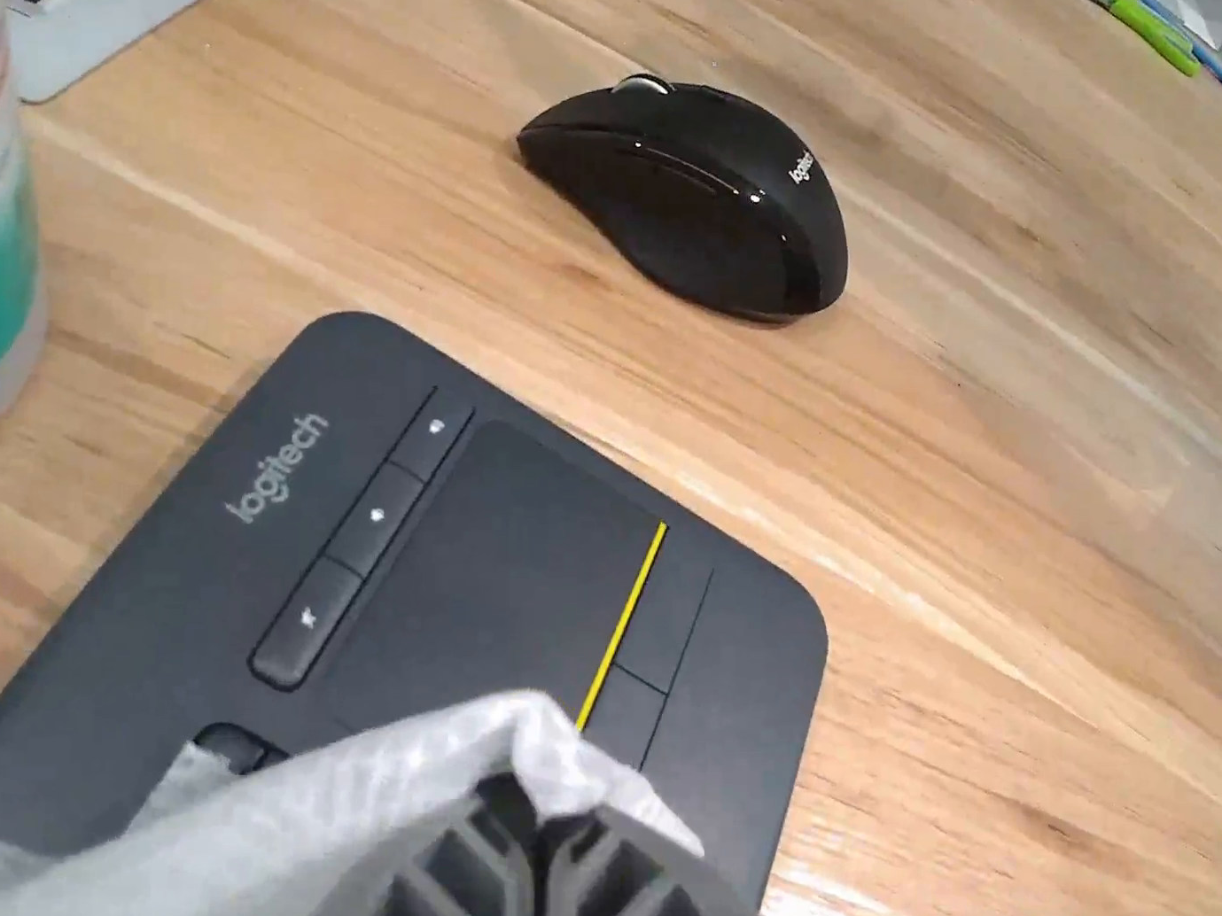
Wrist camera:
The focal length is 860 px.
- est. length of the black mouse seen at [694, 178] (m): 0.093
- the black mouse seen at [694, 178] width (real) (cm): 6.0
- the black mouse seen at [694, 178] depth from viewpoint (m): 0.229
